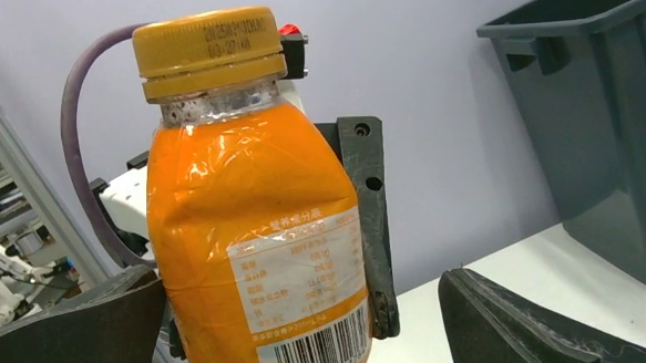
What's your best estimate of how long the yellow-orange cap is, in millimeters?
End to end, the yellow-orange cap spans about 38 mm.

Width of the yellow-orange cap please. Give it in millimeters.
The breadth of the yellow-orange cap is about 19 mm.

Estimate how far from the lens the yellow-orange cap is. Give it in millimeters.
The distance between the lens and the yellow-orange cap is 120 mm.

